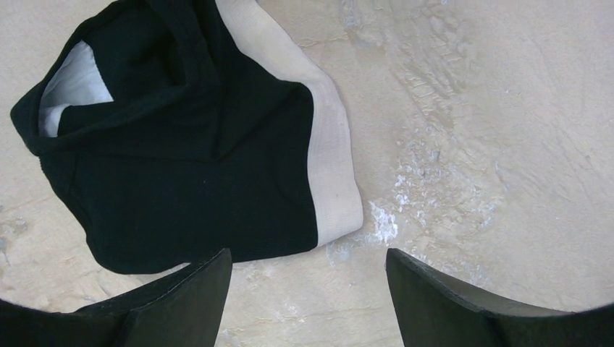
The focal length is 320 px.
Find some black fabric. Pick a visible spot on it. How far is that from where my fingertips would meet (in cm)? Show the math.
Where the fingertips would meet: pixel (307, 254), depth ~ 14.6 cm
Black fabric: pixel (173, 163), depth ~ 22.6 cm
Ahead = object depth - fingertip depth = 22.6 - 14.6 = 8.0 cm
Right of the fingertips ~ -9.8 cm
Down from the fingertips ~ -4.6 cm
Distance = sqrt(ahead**2 + right**2 + down**2) = sqrt(8.0**2 + (-9.8)**2 + (-4.6)**2) = 13.5 cm
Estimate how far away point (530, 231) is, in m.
0.236
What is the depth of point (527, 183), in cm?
23.5
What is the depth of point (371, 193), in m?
0.239
